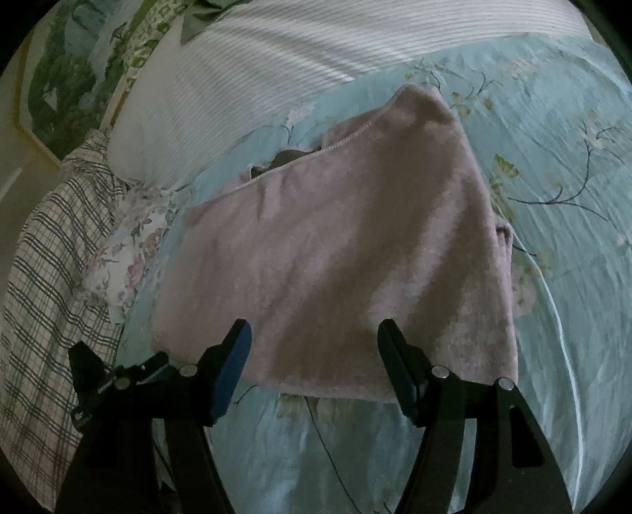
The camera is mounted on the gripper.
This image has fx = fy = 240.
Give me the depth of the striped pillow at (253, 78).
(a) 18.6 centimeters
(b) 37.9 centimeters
(b) 37.9 centimeters
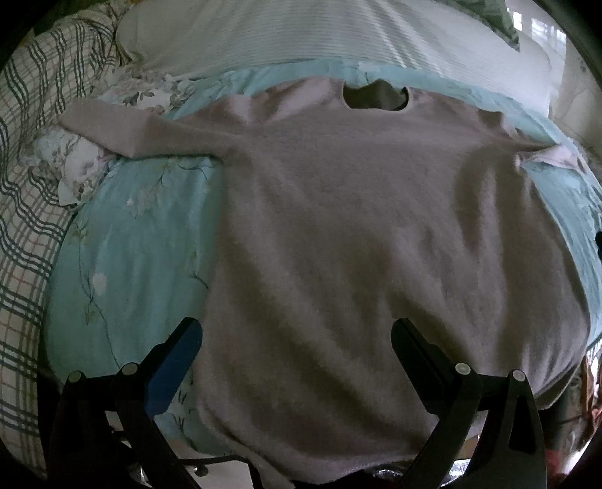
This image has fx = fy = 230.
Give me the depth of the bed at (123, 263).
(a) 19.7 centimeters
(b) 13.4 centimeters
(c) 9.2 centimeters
(a) 19.7 centimeters
